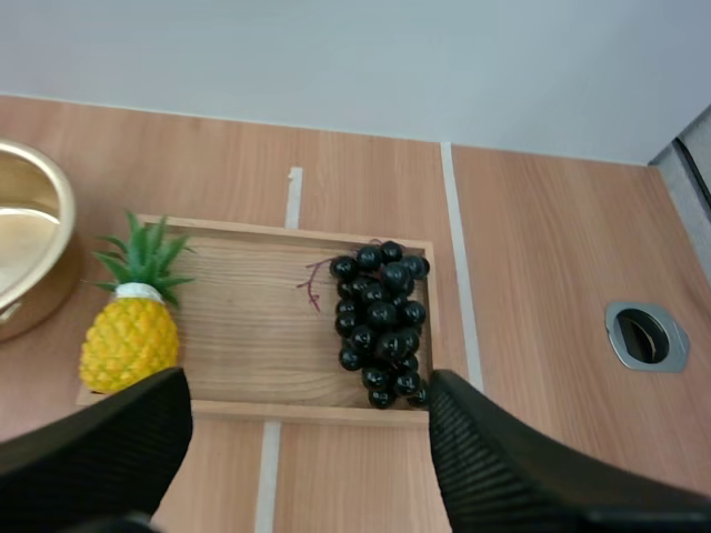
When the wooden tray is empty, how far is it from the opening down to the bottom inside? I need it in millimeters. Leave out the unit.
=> 16
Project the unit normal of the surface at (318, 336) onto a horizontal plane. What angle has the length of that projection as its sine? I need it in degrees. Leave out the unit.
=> 1
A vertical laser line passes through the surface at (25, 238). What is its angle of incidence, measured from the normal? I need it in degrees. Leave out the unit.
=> 11
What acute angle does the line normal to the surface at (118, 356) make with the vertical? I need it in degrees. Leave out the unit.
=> 13
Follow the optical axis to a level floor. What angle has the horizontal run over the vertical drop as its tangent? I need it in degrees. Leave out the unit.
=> 30
